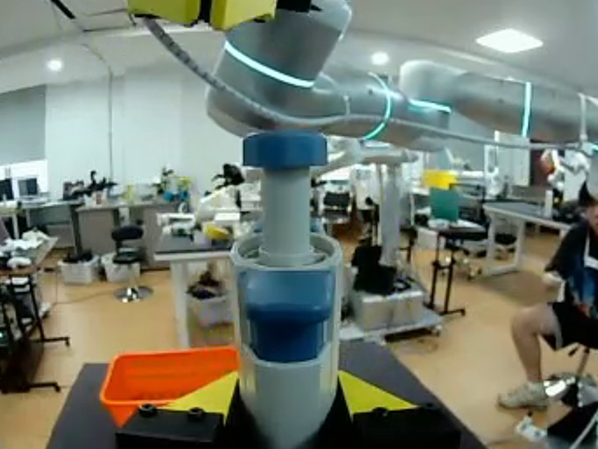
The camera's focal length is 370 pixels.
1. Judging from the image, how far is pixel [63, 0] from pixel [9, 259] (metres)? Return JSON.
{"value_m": 2.25}
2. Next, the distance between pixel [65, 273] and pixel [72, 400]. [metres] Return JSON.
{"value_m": 3.33}
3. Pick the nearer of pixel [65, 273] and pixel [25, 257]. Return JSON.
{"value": "pixel [25, 257]"}
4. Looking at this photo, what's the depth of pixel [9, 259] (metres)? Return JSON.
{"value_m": 1.46}
